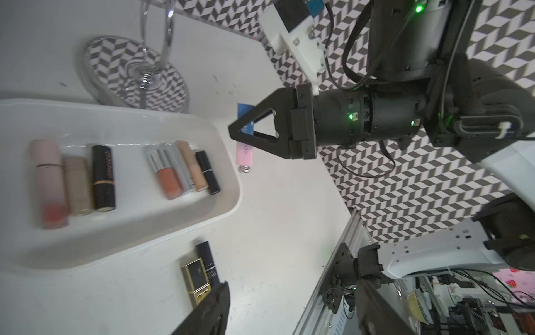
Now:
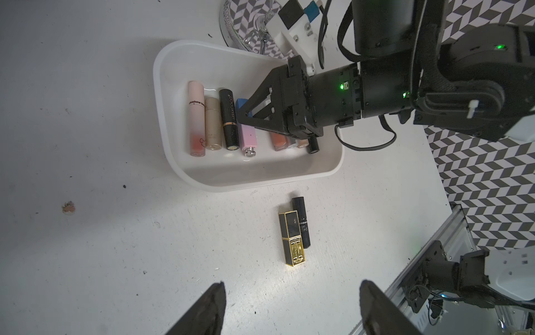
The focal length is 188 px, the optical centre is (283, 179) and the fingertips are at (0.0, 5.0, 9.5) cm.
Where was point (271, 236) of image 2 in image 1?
[174, 294]
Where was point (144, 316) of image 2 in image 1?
out of view
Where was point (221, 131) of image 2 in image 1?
[90, 193]
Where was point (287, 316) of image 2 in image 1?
out of view
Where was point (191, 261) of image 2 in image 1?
out of view
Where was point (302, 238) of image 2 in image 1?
[211, 285]
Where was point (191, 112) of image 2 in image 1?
[39, 177]
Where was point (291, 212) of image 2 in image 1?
[194, 261]
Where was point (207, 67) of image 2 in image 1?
[59, 125]
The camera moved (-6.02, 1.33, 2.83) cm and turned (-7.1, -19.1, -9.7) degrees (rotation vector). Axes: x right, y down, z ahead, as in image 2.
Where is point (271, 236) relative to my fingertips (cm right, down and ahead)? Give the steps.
Match in image 1: (174, 294)
Lens distortion: small
Without the rotation = (174, 294) rotated by (7.1, 19.1, 9.7) degrees = (237, 241)
Disparity in x = 237 − 271 = -34 px
Pixels from centre = 237 − 283 = -46 px
Depth = (focal length × move right − pixels from centre × move ahead) ÷ disparity = (188 × (-6.02) − (-46) × 2.83) ÷ (-34) = (-1131.76 − (-130.18)) ÷ (-34) = -1001.58 ÷ (-34) = 29.5 cm
Right of the camera ≈ -1.8 cm
Down from the camera ≈ 8.3 cm
From the fingertips = (right, down, depth) − fingertips = (-1.8, 8.3, 29.5) − (0.0, 5.0, 9.5) = (-1.8, 3.3, 20.0) cm
Is that point where the fingertips would close? no
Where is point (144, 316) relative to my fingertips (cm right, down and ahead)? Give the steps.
Match in image 1: out of view, so can't triangulate
Depth by eye ≈ 20.6 cm
Right of the camera ≈ -15.5 cm
Down from the camera ≈ 14.1 cm
From the fingertips = (right, down, depth) − fingertips = (-15.5, 14.1, 20.6) − (0.0, 5.0, 9.5) = (-15.5, 9.1, 11.1) cm
Is that point where the fingertips would close? no
